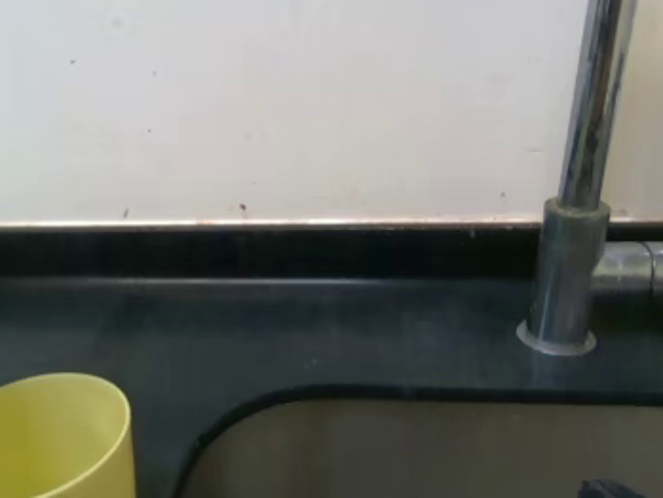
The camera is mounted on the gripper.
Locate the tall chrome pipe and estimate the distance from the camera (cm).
(589, 141), 36.2 centimetres
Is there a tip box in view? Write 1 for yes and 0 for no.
0
